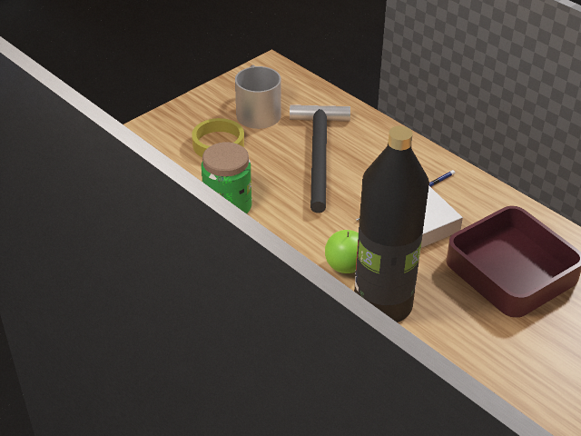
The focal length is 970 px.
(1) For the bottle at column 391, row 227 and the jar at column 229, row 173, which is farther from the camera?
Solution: jar
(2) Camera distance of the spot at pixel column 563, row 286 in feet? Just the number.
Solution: 4.7
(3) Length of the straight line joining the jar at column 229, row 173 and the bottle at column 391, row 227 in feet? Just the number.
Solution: 1.1
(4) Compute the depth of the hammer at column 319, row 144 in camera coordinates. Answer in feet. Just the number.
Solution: 5.5
